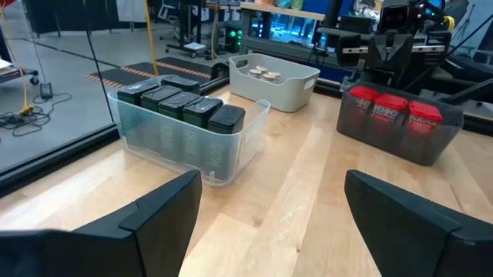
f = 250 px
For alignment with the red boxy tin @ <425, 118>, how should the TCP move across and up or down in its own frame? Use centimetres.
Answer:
right 28cm, down 5cm
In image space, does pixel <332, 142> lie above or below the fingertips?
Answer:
above
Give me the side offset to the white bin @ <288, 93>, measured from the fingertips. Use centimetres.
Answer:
right 7cm
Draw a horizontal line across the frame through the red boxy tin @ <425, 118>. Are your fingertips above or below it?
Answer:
below
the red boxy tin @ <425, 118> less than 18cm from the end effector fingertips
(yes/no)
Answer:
no
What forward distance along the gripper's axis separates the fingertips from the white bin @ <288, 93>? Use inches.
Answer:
around 17in
